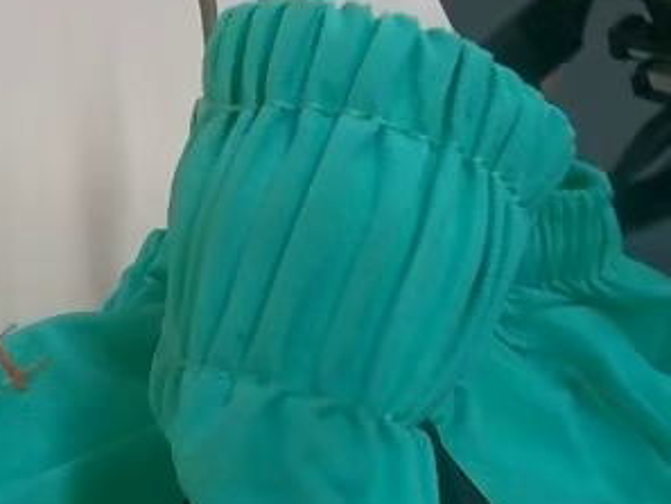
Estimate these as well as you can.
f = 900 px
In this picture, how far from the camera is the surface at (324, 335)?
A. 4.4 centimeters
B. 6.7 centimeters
B
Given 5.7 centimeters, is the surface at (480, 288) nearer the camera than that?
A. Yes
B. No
B
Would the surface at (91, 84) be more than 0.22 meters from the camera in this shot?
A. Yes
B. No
A
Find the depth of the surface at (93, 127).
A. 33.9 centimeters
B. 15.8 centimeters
A
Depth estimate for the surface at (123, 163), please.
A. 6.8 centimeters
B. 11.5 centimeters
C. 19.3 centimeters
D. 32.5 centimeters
D
